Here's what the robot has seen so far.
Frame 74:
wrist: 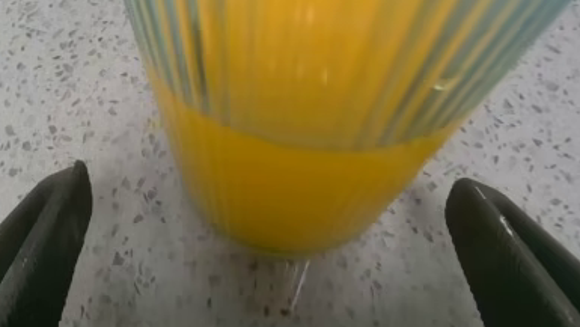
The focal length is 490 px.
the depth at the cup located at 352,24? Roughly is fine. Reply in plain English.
Looks like 6 cm.
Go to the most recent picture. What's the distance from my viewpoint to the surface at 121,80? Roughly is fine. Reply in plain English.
It's roughly 17 cm from the lens.
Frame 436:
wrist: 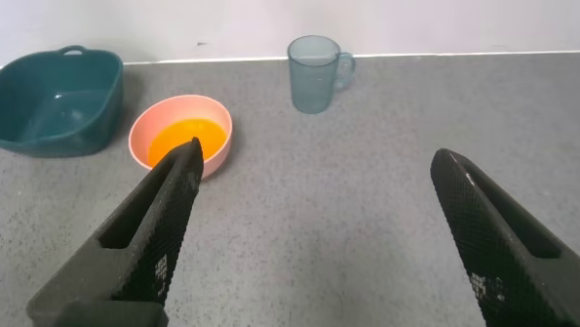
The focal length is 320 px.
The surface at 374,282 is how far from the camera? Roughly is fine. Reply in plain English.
It's roughly 40 cm from the lens.
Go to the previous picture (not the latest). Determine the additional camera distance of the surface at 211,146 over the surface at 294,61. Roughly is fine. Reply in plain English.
Roughly 3 cm.
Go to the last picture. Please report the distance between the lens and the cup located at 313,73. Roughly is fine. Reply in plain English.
It's about 49 cm away.
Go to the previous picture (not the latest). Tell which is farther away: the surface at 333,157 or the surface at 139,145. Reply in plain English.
That would be the surface at 139,145.
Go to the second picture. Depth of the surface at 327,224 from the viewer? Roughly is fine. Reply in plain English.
Estimated at 45 cm.
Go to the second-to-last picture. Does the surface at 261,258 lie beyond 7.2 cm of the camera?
Yes
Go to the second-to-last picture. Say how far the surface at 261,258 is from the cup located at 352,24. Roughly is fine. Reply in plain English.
Approximately 9 cm.
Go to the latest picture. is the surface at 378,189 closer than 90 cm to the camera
Yes
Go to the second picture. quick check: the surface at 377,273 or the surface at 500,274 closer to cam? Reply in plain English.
The nearer one is the surface at 500,274.
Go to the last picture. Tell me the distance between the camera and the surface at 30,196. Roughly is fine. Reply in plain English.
48 cm, roughly.
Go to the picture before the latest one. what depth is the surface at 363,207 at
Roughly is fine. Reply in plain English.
Close to 12 cm.
